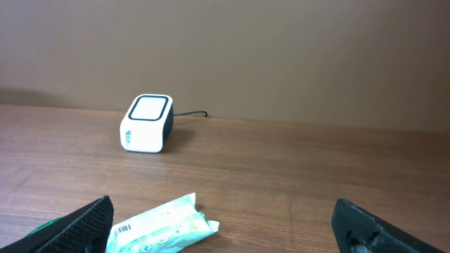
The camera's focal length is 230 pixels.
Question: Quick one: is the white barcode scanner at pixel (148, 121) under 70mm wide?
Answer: No.

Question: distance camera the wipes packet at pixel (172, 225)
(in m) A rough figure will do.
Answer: 0.27

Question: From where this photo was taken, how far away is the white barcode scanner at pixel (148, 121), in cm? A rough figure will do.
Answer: 45

